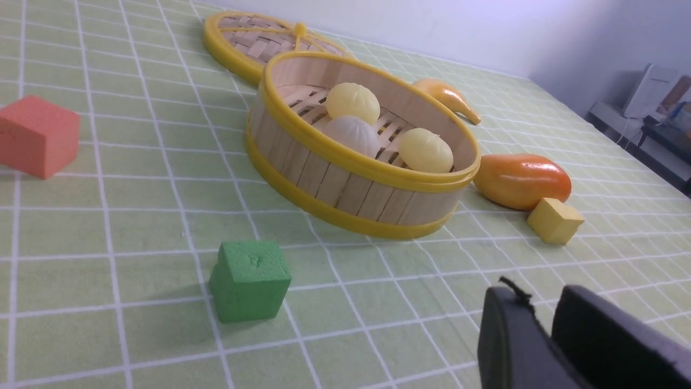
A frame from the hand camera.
> From where this photo was taken, how far away is the spot at column 513, row 65? Reply in plain English.
From where the picture was taken, the spot at column 513, row 65 is about 42.6 inches away.
> Which is the more faraway one, the spot at column 411, row 167 or the spot at column 344, row 183? Reply in plain English.
In this photo, of the spot at column 411, row 167 and the spot at column 344, row 183, the more distant one is the spot at column 411, row 167.
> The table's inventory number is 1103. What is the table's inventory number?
1103
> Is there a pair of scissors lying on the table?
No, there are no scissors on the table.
> Seen from the camera, which is farther off, the spot at column 421, row 341 or the basket located at column 346, row 189? Reply in plain English.
Of the two, the spot at column 421, row 341 and the basket located at column 346, row 189, the farther is the basket located at column 346, row 189.
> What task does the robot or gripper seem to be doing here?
Picking up or sorting tabletop objects
> For this image, determine the depth of the spot at column 286, row 129. Reply in plain English.
The spot at column 286, row 129 has a depth from the camera of 15.0 inches.
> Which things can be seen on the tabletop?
Basket with pale rounded items, lid, colored blocks, orange-brown objects
